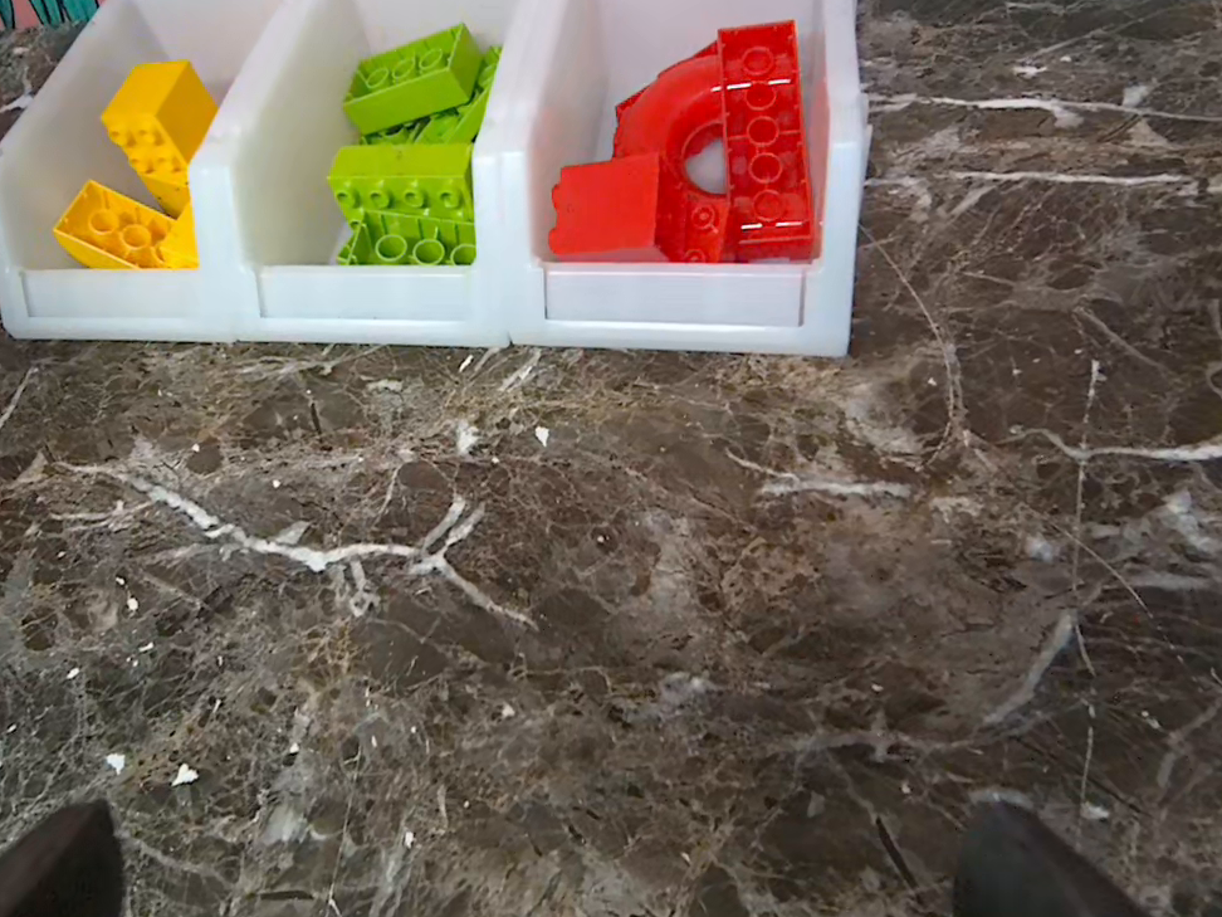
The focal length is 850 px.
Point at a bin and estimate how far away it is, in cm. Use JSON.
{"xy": [678, 310], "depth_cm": 30.0}
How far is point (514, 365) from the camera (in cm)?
35.1
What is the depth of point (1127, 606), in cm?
25.0
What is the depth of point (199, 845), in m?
0.270
